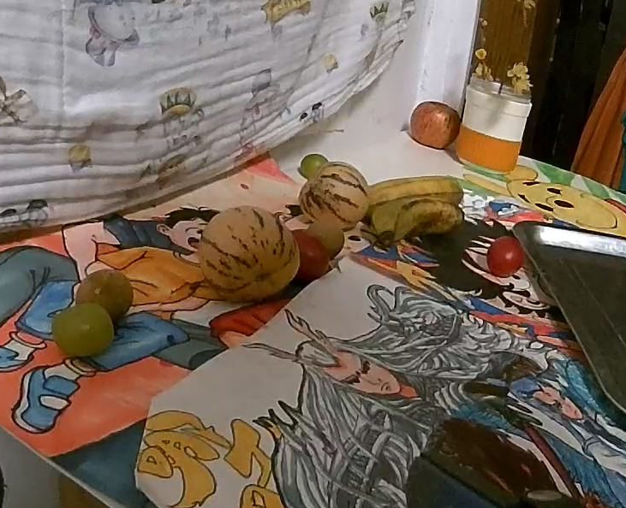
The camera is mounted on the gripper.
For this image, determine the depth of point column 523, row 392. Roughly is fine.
12 in or so.
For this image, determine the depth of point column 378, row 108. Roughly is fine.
30 in or so.
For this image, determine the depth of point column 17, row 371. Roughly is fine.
10 in or so.
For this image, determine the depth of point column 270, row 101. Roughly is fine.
20 in or so.
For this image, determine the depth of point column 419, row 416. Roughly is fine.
11 in or so.
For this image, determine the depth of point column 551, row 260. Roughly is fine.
20 in or so.
